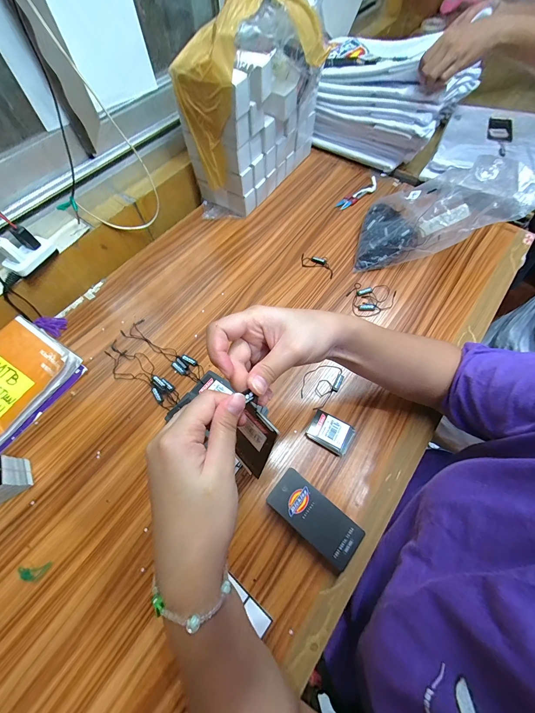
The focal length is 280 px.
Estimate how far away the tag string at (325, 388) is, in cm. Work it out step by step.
Endpoints: (338, 366), (313, 407)
Physical span ≈ 7.4 cm
Apparent span = sqrt((338 - 313)^2 + (407 - 366)^2) = 48 px
Depth = focal length * physical span / apparent span = 280 * 7.4 / 48 = 43.2 cm
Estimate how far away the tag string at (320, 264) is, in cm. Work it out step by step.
Endpoints: (301, 257), (332, 270)
Physical span ≈ 6.6 cm
Apparent span = sqrt((332 - 301)^2 + (270 - 257)^2) = 34 px
Depth = focal length * physical span / apparent span = 280 * 6.6 / 34 = 54.4 cm
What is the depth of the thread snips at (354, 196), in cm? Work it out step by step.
Endpoints: (338, 209), (377, 179)
Physical span ≈ 10.7 cm
Apparent span = sqrt((377 - 338)^2 + (209 - 179)^2) = 49 px
Depth = focal length * physical span / apparent span = 280 * 10.7 / 49 = 61.1 cm
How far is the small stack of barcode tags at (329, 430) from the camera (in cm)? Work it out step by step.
Endpoints: (310, 423), (349, 444)
Physical span ≈ 6.3 cm
Apparent span = sqrt((349 - 310)^2 + (444 - 423)^2) = 44 px
Depth = focal length * physical span / apparent span = 280 * 6.3 / 44 = 40.1 cm
